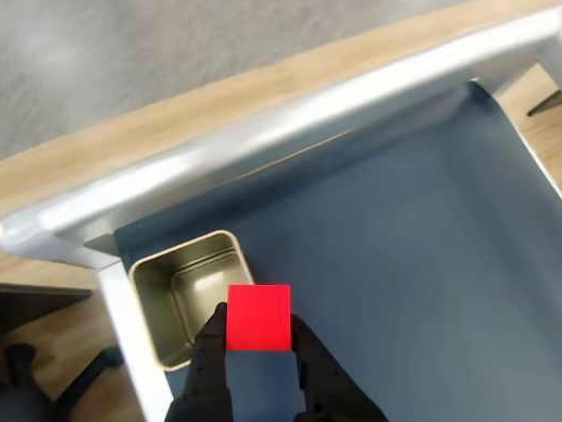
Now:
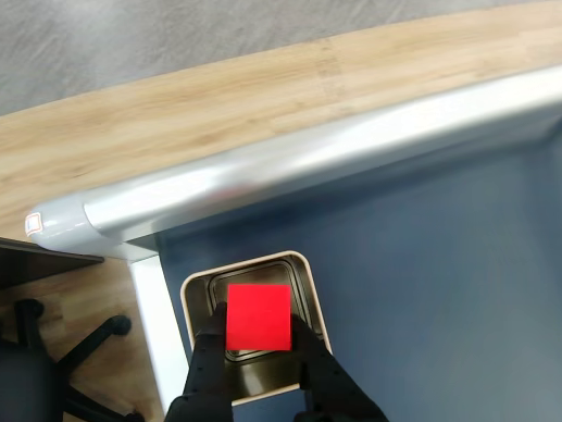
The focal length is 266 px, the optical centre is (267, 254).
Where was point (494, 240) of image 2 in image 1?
[422, 211]
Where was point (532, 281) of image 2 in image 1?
[462, 241]
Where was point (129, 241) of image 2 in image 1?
[89, 245]
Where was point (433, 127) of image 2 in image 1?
[323, 117]
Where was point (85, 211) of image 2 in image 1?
[42, 216]
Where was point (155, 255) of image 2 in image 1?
[119, 261]
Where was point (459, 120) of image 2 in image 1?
[344, 108]
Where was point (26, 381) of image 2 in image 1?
[21, 420]
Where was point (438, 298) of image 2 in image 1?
[380, 268]
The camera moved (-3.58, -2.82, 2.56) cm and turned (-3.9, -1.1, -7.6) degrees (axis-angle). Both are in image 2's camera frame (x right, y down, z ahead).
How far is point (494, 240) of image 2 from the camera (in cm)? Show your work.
In image 1: (422, 211)
Lens distortion: small
Without the rotation = (422, 211) rotated by (3.9, 1.1, 7.6) degrees = (436, 213)
Disparity in x = 436 - 494 = -58 px
Pixels from centre = 436 - 267 = 169 px
Depth = (focal length · move right - pixels from centre · move ahead) / disparity = (266 · (-3.58) - 169 · 2.56) / (-58) = (-952.28 - 432.64) / (-58) = -1384.92 / (-58) = 23.9 cm
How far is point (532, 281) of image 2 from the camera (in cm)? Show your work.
In image 1: (462, 241)
Lens distortion: small
Without the rotation = (462, 241) rotated by (3.9, 1.1, 7.6) degrees = (472, 249)
Disparity in x = 472 - 532 = -60 px
Pixels from centre = 472 - 267 = 205 px
Depth = (focal length · move right - pixels from centre · move ahead) / disparity = (266 · (-3.58) - 205 · 2.56) / (-60) = (-952.28 - 524.8) / (-60) = -1477.08 / (-60) = 24.6 cm
